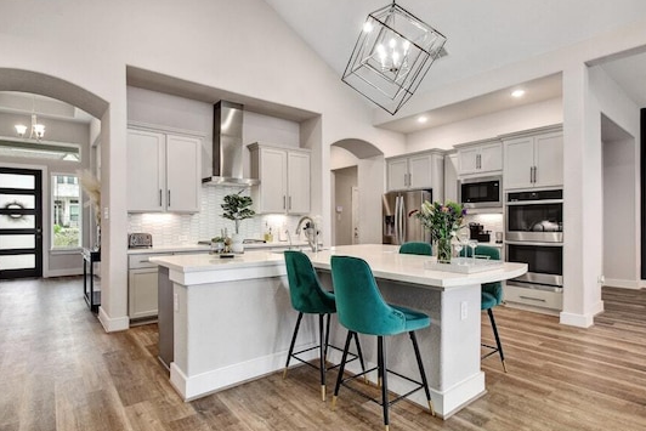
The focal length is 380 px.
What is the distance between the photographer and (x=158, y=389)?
9.07 feet

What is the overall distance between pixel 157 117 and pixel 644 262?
8.66 meters

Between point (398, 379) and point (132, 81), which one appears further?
point (132, 81)

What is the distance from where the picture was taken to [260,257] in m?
3.13

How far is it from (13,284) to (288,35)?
6963 millimetres

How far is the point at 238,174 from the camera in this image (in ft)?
18.4

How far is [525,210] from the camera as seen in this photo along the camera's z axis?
511 cm

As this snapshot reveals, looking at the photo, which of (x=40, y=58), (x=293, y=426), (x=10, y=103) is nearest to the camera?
(x=293, y=426)

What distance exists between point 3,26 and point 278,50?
3.19 metres

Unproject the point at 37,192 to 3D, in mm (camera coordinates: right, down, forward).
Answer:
(-6206, -500, 8320)

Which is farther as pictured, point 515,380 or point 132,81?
point 132,81

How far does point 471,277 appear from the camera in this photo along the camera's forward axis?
2.13 meters

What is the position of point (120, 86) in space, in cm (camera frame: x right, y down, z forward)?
(-228, -145, 431)

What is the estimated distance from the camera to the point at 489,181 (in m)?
5.59

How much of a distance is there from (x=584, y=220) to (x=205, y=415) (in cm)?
439

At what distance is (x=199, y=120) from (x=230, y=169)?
2.84 feet

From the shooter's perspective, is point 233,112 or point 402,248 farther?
point 233,112

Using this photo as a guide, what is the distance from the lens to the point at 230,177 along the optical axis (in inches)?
216

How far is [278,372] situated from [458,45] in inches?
178

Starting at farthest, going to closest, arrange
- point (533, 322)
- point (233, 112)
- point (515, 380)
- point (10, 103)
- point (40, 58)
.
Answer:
1. point (10, 103)
2. point (233, 112)
3. point (533, 322)
4. point (40, 58)
5. point (515, 380)

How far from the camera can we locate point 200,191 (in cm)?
538

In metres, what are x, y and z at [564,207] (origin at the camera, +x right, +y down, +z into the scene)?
(2.85, -0.10, 4.48)

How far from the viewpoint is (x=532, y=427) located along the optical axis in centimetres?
221
